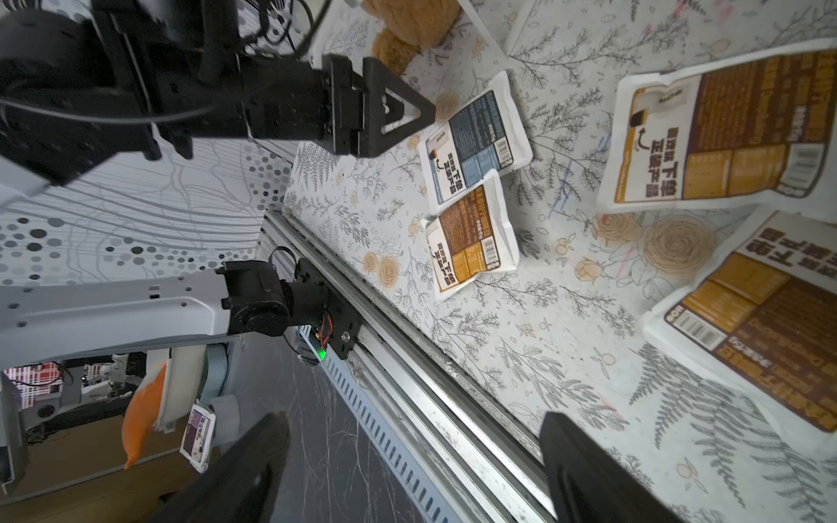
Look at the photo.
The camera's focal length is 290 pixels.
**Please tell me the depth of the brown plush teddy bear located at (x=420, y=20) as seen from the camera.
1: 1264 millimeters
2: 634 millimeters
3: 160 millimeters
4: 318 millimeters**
4: 318 millimeters

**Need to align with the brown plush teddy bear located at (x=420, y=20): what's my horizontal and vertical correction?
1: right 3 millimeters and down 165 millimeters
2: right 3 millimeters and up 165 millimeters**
2: right 3 millimeters and up 165 millimeters

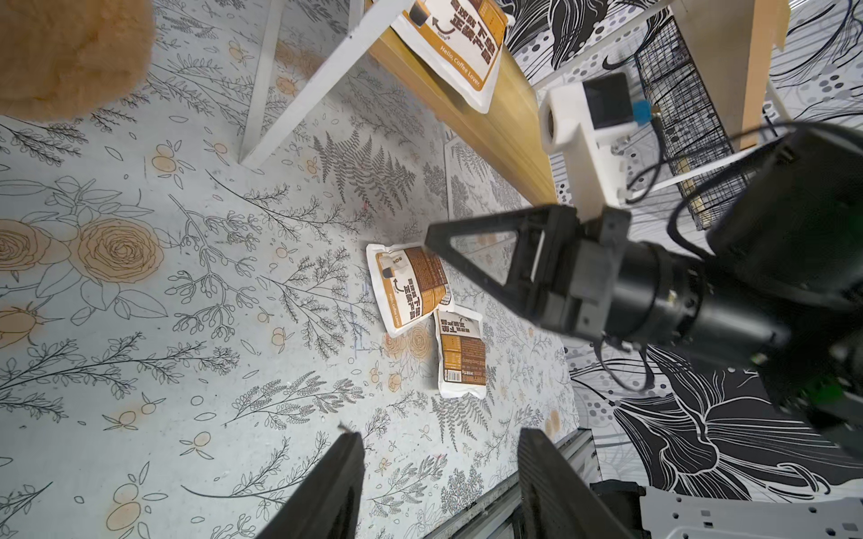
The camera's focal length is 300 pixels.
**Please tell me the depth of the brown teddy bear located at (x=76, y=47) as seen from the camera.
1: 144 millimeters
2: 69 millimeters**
1: 144 millimeters

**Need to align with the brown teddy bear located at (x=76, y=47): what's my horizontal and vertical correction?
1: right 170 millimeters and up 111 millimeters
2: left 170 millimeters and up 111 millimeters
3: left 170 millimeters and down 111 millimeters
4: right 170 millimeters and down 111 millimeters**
2: left 170 millimeters and up 111 millimeters

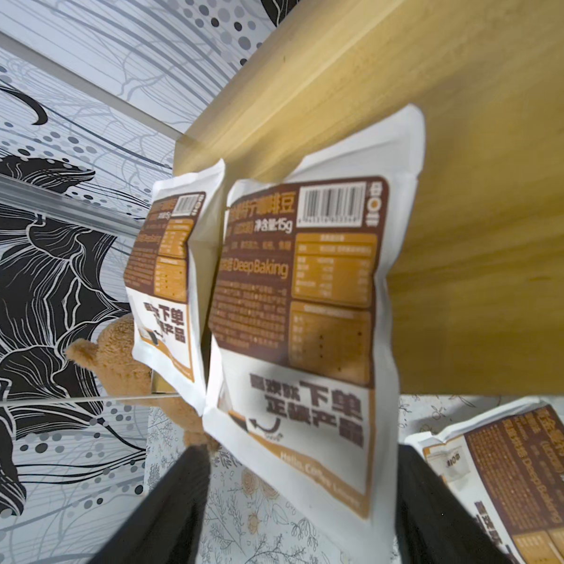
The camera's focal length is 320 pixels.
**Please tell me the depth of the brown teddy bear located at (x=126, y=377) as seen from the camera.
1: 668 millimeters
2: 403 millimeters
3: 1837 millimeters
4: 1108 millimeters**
2: 403 millimeters

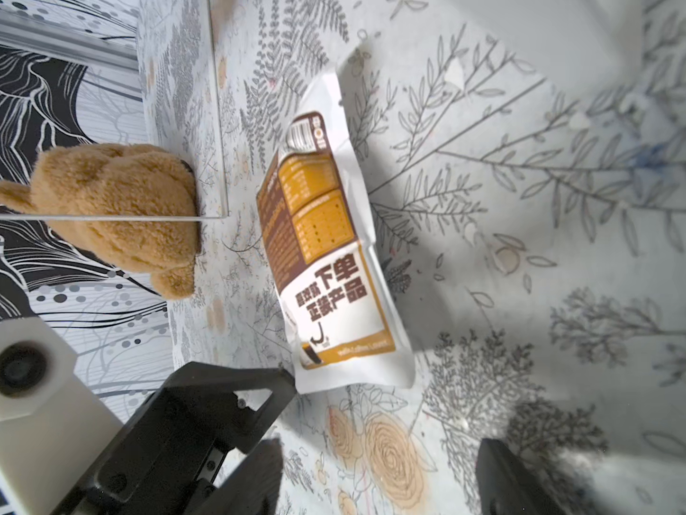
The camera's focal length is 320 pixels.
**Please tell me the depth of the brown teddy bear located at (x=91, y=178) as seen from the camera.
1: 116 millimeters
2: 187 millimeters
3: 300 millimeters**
3: 300 millimeters

